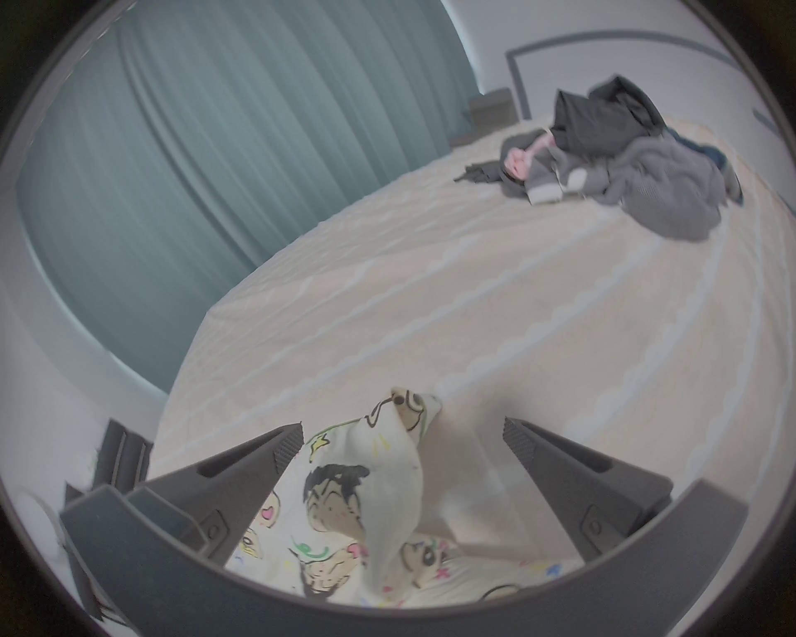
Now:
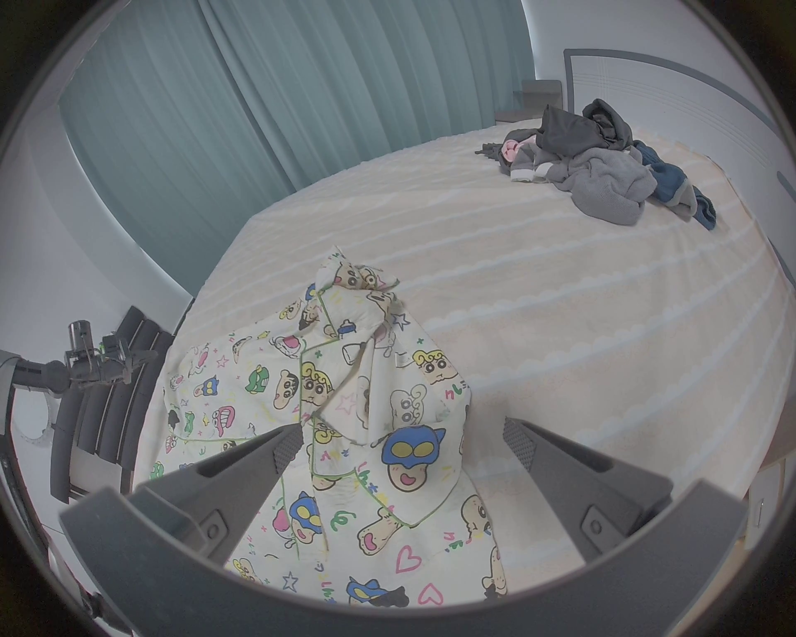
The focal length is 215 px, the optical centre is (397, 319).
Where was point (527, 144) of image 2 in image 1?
[543, 150]
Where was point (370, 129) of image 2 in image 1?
[322, 185]
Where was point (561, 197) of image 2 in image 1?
[619, 217]
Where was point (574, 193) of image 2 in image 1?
[636, 208]
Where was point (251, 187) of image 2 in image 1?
[206, 273]
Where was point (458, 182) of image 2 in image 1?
[459, 224]
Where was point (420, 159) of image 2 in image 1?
[387, 204]
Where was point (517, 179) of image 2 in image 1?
[540, 201]
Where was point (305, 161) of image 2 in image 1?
[259, 232]
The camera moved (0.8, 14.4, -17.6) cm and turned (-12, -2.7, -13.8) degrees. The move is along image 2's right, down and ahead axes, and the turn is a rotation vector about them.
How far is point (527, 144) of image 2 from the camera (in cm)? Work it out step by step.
Match in image 1: (543, 150)
Lens distortion: too large to triangulate
Depth by eye ≈ 35.0 cm
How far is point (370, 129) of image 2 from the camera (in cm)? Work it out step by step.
Match in image 1: (322, 185)
Lens distortion: too large to triangulate
Depth by eye ≈ 99.1 cm
